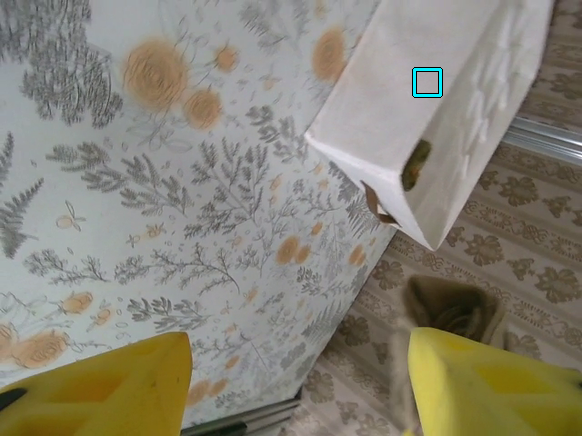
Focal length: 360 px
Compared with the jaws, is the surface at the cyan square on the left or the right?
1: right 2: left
1
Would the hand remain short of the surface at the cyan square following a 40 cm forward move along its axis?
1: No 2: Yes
1
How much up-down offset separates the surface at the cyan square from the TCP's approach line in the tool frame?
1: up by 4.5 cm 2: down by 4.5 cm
1
